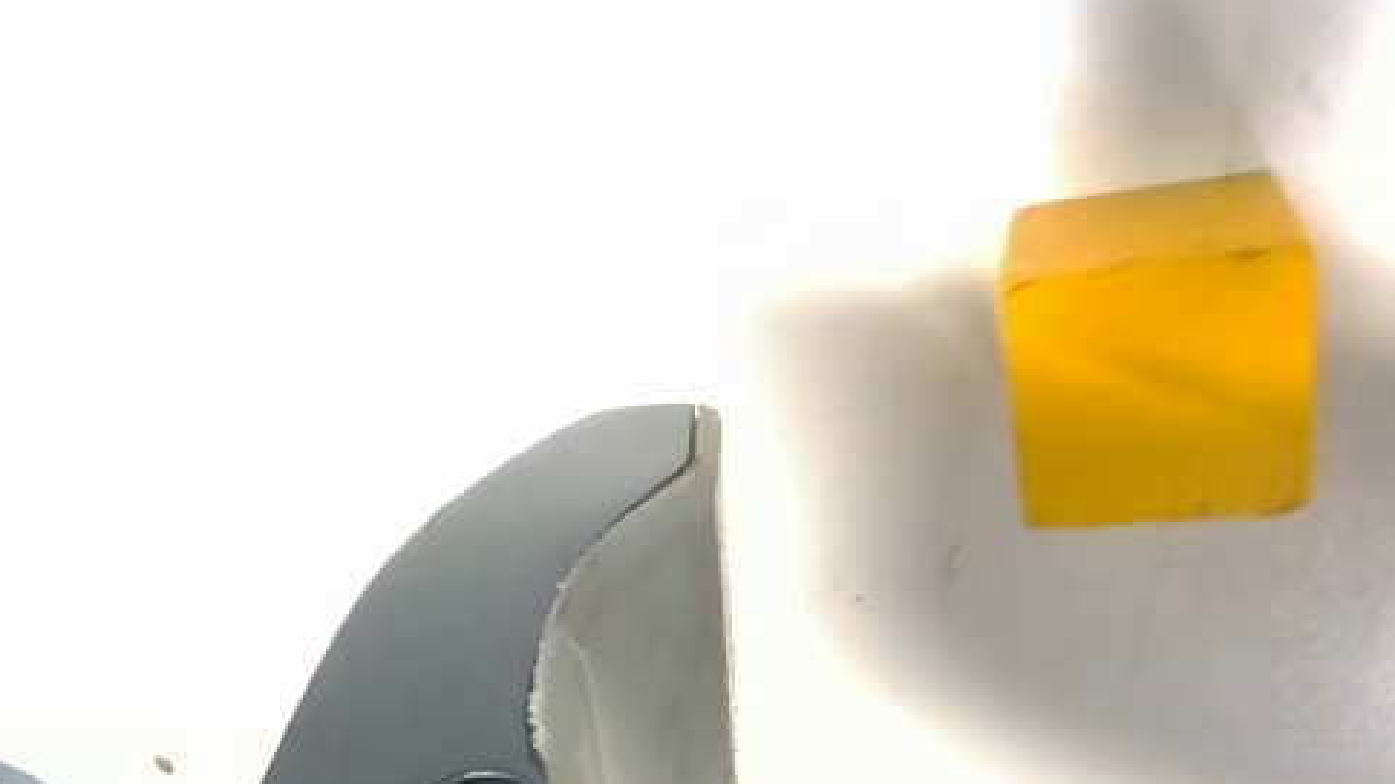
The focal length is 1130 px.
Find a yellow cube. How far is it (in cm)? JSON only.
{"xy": [1157, 306], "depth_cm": 15.4}
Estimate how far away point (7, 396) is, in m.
0.278
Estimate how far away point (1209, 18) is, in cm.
16.8
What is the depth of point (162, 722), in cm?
32.3
